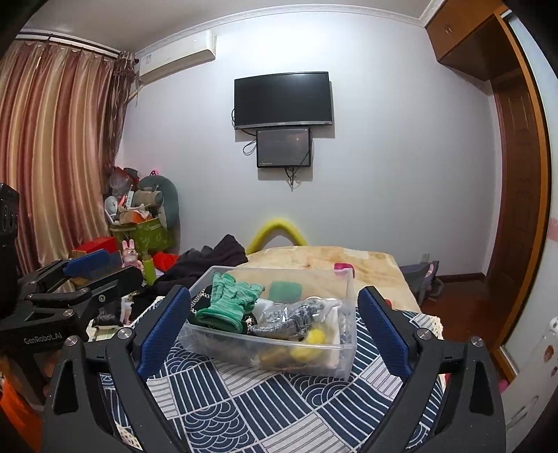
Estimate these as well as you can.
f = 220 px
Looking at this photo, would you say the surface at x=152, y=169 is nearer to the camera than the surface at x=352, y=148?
No
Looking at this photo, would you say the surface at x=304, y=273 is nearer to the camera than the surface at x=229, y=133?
Yes
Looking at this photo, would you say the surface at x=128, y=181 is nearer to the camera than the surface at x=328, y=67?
No
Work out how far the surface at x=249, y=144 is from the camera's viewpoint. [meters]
1.53 m
